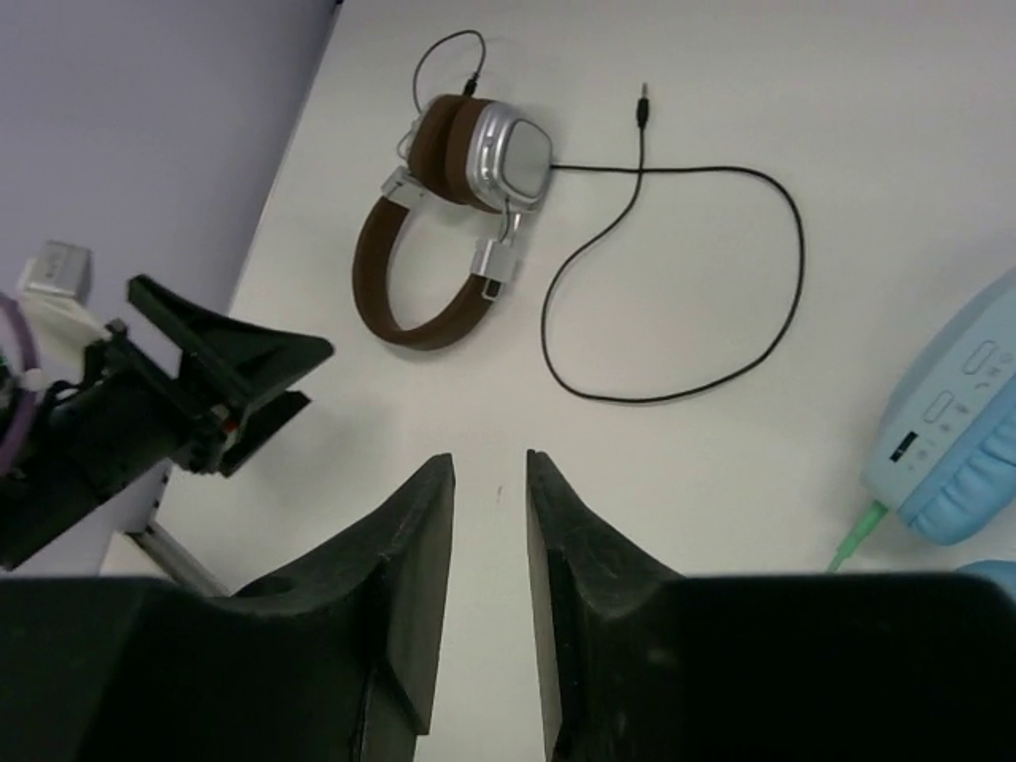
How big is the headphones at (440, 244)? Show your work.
Actual size ≈ 18.9 cm
Edge pixels: (392, 343), (510, 105)
Size in the image = sqrt((510 - 392)^2 + (343 - 105)^2) = 266 px
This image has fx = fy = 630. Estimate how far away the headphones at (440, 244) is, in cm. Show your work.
Depth = focal length * actual size / size in the image = 630 * 18.9 / 266 = 44.8 cm
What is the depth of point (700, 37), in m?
0.41
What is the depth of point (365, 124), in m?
0.62
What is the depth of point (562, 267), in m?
0.43
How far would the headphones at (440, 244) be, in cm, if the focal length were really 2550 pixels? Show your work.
Depth = focal length * actual size / size in the image = 2550 * 18.9 / 266 = 181.2 cm
